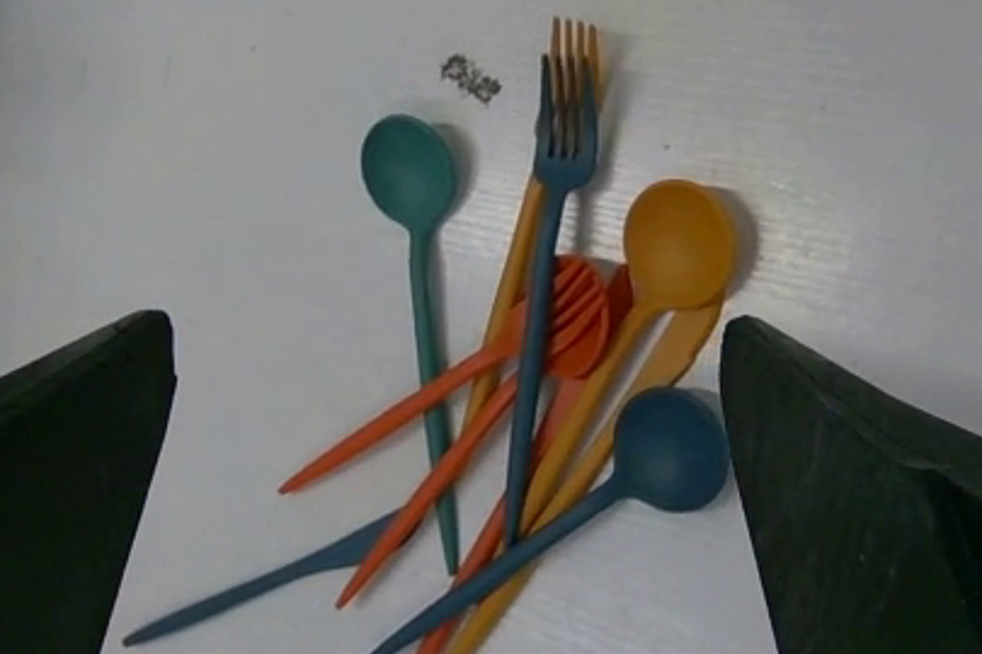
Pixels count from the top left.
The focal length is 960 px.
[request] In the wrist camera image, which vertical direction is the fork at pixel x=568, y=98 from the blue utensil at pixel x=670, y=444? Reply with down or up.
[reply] Up.
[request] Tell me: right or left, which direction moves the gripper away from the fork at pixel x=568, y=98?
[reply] Left.
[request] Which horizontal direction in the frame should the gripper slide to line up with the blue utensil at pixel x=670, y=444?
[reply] Right.
